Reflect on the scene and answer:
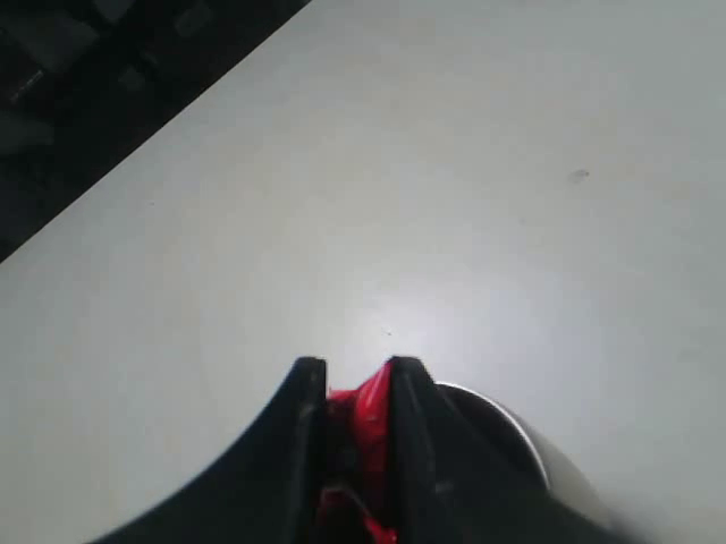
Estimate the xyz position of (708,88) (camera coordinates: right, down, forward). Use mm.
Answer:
(159, -73, 259)

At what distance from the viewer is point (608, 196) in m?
0.253

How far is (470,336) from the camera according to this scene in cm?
24.6

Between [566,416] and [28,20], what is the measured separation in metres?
1.480

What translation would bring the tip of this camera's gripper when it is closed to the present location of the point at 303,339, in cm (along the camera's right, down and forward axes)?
(-3.0, 1.7, 17.7)

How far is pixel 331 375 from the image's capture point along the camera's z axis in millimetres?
272

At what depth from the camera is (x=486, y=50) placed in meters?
0.368

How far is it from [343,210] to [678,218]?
18.2cm

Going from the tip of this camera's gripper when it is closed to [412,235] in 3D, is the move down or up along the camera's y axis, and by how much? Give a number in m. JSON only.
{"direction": "up", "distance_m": 0.039}

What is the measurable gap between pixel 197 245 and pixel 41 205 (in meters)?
1.218

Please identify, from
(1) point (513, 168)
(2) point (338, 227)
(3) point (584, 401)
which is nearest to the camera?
(3) point (584, 401)

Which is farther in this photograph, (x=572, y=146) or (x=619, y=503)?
(x=572, y=146)

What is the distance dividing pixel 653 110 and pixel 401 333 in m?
0.161

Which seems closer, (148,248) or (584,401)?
(584,401)

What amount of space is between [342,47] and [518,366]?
346mm

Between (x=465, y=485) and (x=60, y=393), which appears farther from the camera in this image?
(x=60, y=393)

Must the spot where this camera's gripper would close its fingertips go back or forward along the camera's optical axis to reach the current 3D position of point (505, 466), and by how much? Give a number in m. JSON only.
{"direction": "back", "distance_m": 0.044}

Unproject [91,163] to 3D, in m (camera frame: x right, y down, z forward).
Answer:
(-0.698, -0.219, 1.455)

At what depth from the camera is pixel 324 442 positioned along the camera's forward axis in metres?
0.103

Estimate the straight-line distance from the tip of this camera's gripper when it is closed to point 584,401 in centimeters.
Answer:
12.0

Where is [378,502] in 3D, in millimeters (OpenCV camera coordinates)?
(3, 48, 106)

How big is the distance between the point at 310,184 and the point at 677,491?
0.893 feet

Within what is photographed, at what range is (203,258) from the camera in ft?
1.287

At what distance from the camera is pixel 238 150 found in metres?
0.464

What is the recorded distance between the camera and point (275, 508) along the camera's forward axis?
0.065m

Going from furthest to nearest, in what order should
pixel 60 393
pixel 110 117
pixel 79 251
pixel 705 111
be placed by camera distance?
pixel 110 117, pixel 79 251, pixel 60 393, pixel 705 111

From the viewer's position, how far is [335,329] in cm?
28.9
